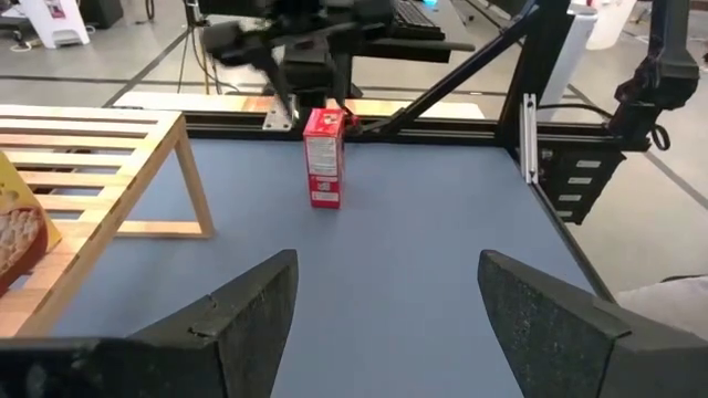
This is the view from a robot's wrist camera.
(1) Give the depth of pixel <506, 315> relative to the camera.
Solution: 9.0 centimeters.
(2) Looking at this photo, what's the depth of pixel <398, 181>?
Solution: 56.7 centimeters.
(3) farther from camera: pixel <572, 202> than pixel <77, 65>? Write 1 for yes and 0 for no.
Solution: 0
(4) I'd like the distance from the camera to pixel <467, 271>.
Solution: 44.1 centimeters.
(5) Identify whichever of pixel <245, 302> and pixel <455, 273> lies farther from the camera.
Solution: Pixel <455, 273>.
